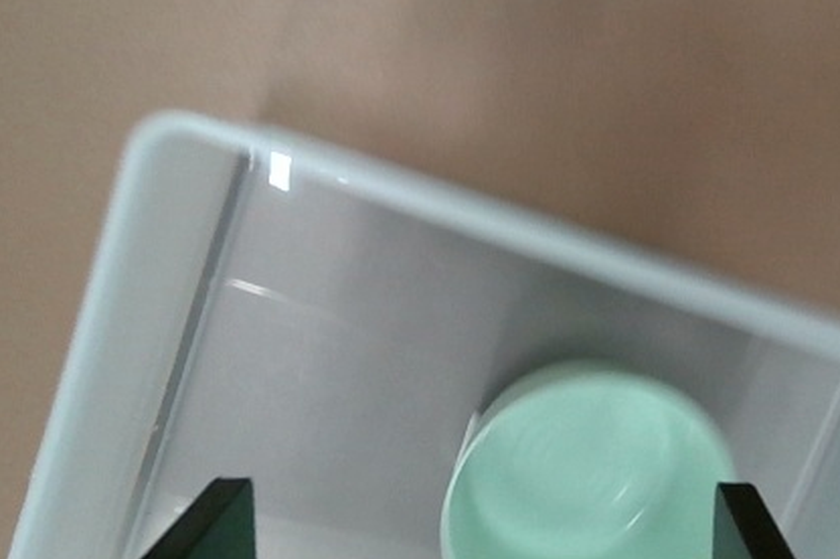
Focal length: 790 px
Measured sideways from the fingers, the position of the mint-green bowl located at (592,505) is 3.4 centimeters to the right.
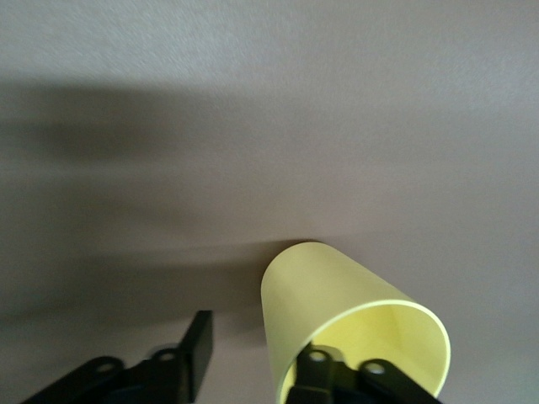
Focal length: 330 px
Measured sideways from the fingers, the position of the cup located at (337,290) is 3.7 centimeters to the right.
